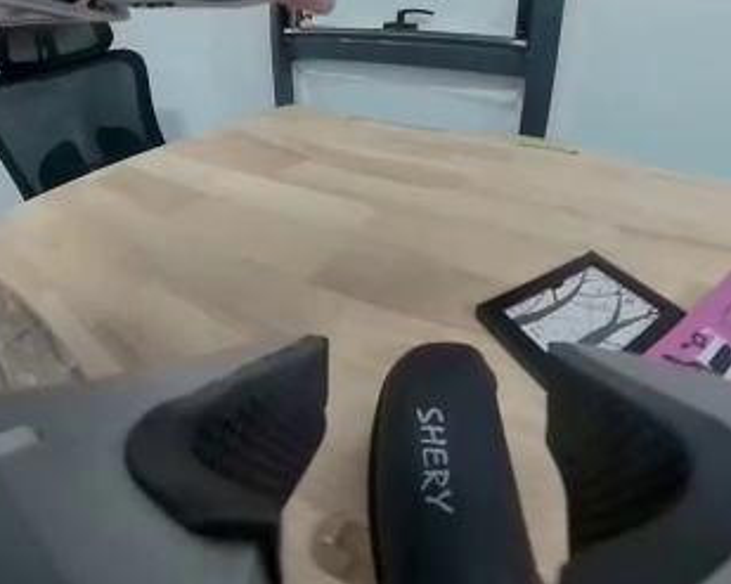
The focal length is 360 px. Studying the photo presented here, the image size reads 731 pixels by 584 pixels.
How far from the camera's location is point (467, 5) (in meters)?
0.754

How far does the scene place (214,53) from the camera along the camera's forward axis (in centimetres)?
115.7

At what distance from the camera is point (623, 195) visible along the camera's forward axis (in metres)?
0.429

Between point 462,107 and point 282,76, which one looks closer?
point 462,107

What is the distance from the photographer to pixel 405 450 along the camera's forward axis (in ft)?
0.551

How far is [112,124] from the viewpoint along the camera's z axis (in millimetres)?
873

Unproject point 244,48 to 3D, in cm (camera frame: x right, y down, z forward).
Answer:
(-47.6, -83.0, 107.4)

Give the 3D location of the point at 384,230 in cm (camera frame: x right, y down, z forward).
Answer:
(2.0, -6.8, 39.9)

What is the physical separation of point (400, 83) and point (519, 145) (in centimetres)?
58.0

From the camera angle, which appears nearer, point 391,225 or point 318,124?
point 391,225

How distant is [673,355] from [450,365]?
0.158 m

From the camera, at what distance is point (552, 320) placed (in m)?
0.265

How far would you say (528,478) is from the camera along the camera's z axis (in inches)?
7.64

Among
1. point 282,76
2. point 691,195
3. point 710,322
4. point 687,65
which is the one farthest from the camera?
point 282,76

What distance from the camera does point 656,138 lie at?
736mm

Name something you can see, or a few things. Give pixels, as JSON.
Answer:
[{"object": "black glasses case", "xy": [436, 523]}]

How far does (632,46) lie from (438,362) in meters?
1.010

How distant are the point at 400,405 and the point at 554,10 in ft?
3.001
